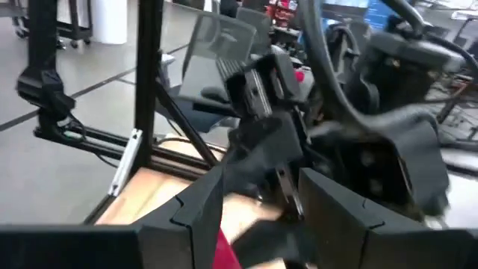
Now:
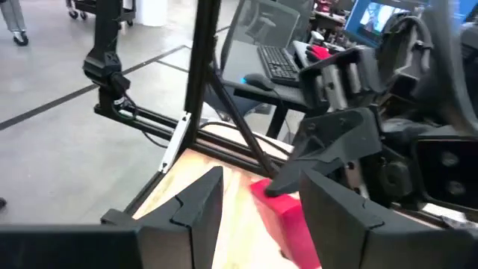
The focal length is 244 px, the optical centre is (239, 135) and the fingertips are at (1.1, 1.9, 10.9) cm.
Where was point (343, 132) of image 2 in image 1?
[263, 138]
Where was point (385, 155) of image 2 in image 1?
[314, 160]
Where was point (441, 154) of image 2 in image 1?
[360, 155]
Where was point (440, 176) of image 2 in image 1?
[362, 176]
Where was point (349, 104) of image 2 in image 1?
[274, 110]
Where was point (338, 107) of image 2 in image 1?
[263, 113]
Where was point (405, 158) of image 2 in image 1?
[329, 160]
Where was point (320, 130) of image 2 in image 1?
[246, 138]
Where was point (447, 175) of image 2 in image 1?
[368, 174]
